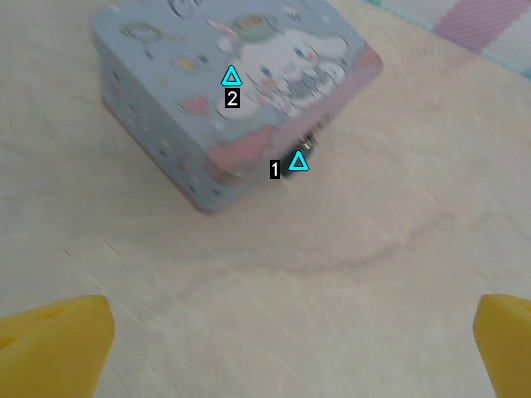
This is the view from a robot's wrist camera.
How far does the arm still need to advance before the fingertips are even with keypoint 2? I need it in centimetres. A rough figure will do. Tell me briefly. Close to 16 cm.
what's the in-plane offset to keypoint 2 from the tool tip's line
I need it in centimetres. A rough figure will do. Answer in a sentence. That's 4 cm to the left and 3 cm up.
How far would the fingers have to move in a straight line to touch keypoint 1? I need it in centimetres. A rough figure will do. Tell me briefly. roughly 19 cm
